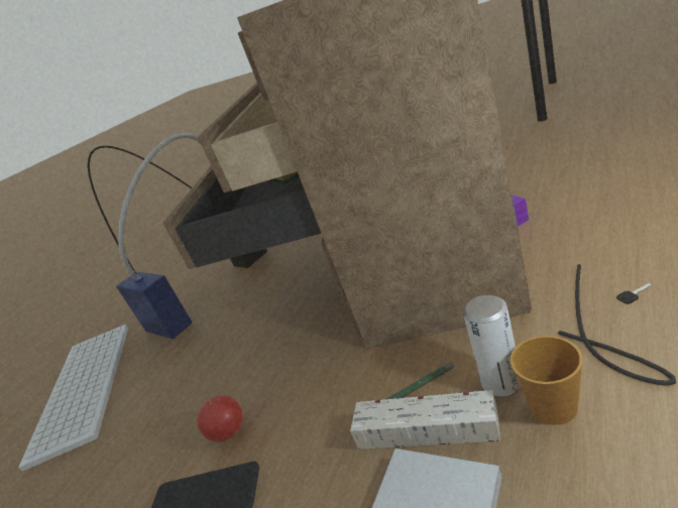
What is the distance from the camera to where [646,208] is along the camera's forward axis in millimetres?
892

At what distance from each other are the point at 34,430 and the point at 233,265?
54.1 cm

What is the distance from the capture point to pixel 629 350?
634 millimetres

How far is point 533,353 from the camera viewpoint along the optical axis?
601 mm

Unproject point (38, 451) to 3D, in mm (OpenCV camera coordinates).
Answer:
(-507, 333, 841)

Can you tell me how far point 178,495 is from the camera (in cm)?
66.8

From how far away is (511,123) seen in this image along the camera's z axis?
1.509 metres

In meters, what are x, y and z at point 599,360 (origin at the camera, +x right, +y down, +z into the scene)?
(0.342, 0.139, 0.632)

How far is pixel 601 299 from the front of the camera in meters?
0.729

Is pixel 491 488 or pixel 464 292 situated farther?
pixel 464 292

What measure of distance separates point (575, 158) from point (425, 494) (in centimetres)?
92.5

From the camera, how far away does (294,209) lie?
0.716m

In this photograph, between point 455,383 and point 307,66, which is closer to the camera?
point 307,66

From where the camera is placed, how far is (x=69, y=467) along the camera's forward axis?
2.645ft

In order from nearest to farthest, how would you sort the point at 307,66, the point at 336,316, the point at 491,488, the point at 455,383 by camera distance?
the point at 491,488, the point at 307,66, the point at 455,383, the point at 336,316

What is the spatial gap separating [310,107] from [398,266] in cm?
26.3

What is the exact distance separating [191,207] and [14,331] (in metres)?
0.907
